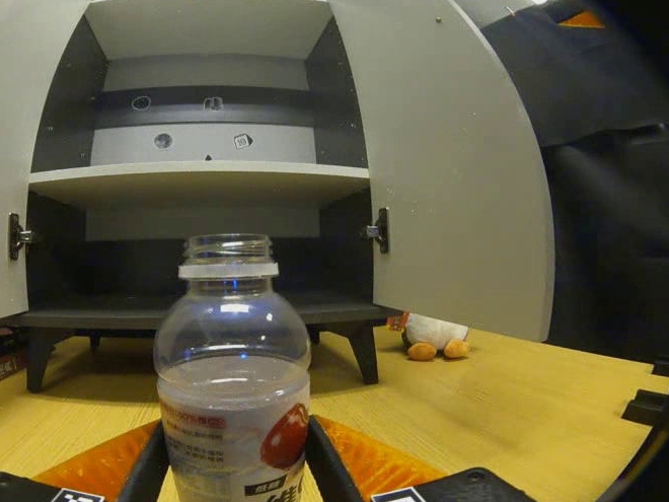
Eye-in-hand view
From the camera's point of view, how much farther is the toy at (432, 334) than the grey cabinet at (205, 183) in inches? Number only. 5.7
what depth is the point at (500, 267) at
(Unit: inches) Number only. 9.3
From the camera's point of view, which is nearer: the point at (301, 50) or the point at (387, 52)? point at (387, 52)
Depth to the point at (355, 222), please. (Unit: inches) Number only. 18.5
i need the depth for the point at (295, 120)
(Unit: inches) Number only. 25.7
